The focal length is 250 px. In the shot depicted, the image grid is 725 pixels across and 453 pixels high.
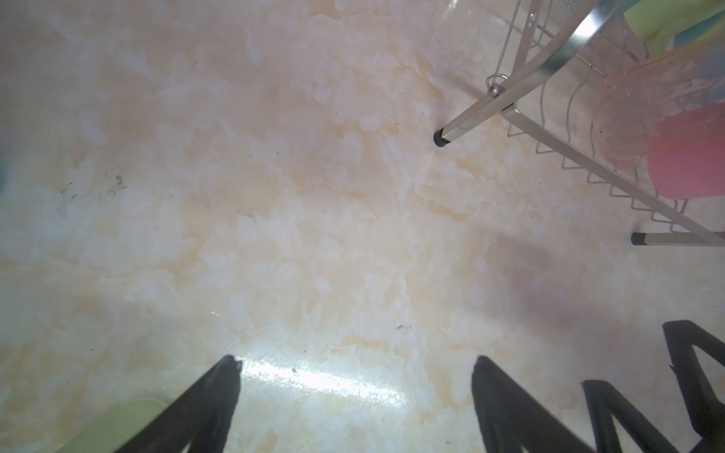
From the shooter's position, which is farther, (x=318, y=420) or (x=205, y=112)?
(x=318, y=420)

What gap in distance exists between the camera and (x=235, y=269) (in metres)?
0.215

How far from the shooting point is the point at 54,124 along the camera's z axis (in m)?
0.184

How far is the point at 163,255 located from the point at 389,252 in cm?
19.3

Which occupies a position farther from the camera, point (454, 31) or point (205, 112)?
point (454, 31)

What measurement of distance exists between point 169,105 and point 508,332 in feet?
1.273

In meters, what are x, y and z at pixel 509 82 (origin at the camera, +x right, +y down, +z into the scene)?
(0.107, -0.092, 0.173)

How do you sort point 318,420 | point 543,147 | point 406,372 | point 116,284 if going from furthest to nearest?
point 543,147 > point 406,372 > point 318,420 > point 116,284

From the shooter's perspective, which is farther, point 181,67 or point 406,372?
point 406,372

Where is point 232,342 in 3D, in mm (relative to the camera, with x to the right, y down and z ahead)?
(-102, 92, 214)

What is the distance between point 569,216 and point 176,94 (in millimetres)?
428

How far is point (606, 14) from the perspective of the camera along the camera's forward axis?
129mm

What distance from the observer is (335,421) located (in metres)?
0.235

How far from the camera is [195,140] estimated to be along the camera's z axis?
8.16 inches

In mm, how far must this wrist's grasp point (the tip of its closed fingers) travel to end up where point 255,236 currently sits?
156

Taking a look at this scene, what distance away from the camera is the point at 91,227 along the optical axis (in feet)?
0.623

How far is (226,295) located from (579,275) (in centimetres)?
39.8

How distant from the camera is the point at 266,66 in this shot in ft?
0.725

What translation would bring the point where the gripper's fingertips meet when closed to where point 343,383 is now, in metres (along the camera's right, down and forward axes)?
(-0.008, 0.087, 0.143)

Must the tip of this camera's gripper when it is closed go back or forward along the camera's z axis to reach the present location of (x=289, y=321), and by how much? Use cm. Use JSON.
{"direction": "forward", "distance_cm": 13.1}

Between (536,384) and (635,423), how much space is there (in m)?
0.187

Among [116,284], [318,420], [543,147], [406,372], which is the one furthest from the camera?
[543,147]

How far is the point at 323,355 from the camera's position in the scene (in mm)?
233

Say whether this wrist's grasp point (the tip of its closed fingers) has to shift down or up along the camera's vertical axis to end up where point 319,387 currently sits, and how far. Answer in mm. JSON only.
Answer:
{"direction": "down", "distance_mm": 88}

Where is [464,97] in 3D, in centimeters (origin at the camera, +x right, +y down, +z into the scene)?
(12.0, -12.9, 27.0)

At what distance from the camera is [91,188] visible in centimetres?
19.0

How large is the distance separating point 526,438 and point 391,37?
0.291m
